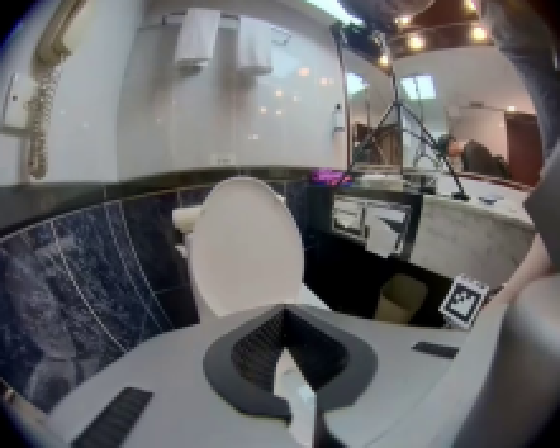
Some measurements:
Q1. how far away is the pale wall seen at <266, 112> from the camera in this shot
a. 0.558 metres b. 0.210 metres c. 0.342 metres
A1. a. 0.558 metres

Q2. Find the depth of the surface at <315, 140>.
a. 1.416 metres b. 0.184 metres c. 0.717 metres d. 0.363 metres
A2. c. 0.717 metres

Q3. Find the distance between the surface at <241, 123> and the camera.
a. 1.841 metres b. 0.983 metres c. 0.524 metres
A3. c. 0.524 metres

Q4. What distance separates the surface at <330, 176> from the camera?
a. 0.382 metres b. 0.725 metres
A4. b. 0.725 metres

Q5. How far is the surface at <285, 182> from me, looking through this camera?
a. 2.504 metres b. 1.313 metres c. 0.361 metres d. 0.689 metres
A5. d. 0.689 metres

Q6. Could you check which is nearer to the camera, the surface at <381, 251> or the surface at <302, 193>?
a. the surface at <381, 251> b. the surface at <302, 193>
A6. a. the surface at <381, 251>

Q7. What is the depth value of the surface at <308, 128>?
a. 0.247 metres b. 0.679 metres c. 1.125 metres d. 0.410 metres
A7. b. 0.679 metres

